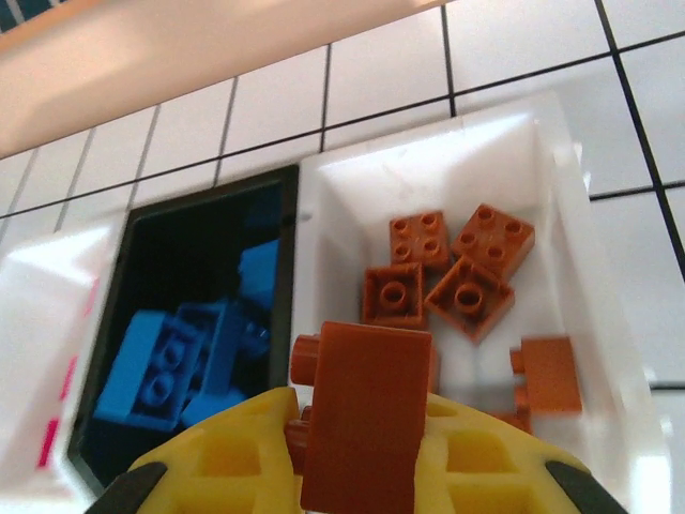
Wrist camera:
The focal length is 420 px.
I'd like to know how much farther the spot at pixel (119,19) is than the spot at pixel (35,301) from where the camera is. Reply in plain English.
About 6.4 centimetres.
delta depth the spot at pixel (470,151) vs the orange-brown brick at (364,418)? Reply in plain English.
13.2 centimetres farther.
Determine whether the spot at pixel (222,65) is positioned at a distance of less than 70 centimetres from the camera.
Yes.
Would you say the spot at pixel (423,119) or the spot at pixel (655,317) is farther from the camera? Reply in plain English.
The spot at pixel (423,119) is further away.
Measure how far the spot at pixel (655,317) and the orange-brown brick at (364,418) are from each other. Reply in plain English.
approx 19.8 centimetres
